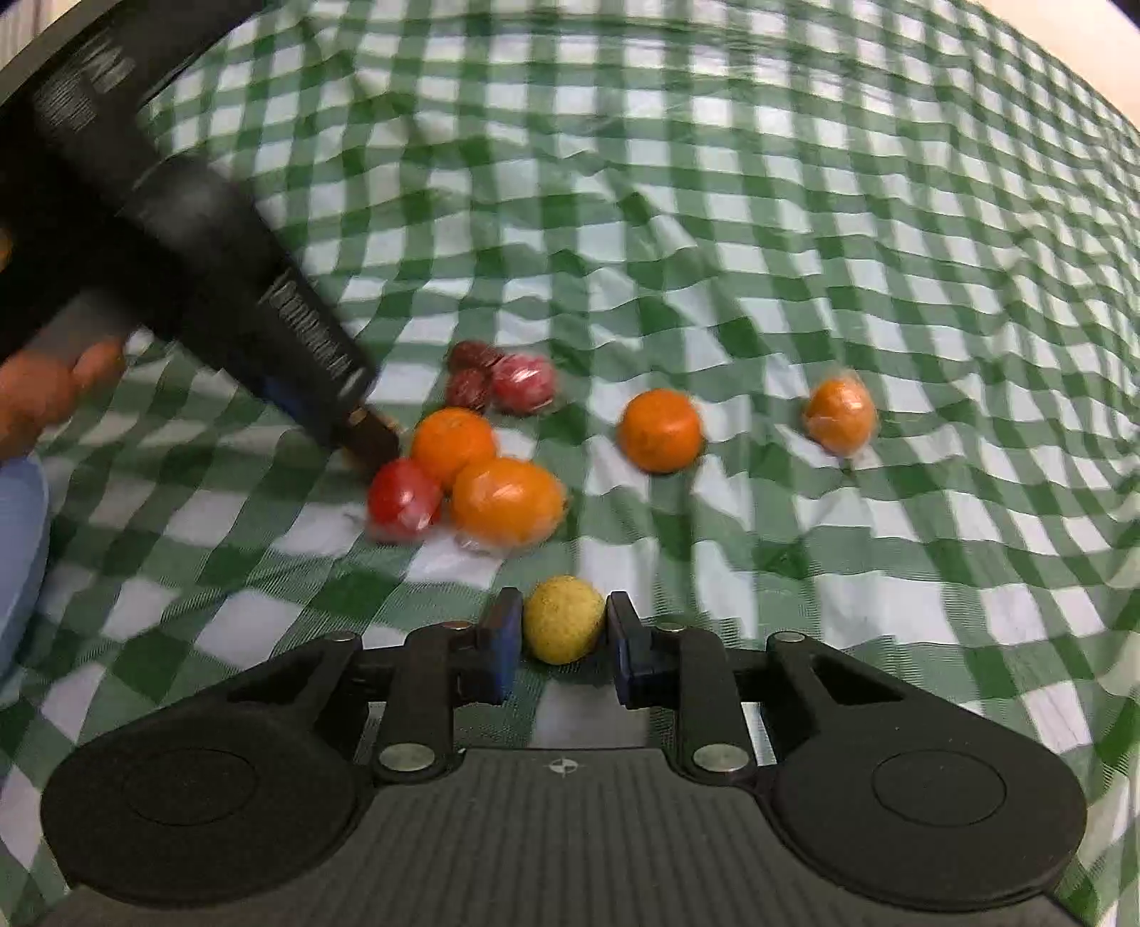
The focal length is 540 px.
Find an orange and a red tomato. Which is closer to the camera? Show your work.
Orange: at (659, 429), depth ≈ 21.9 cm
Red tomato: at (405, 500), depth ≈ 18.3 cm
Depths: 18.3 < 21.9
Answer: red tomato
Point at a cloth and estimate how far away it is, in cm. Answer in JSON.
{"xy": [726, 204], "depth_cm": 37.5}
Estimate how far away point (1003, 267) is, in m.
0.336
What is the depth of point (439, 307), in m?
0.330
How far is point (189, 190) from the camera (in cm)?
7.0
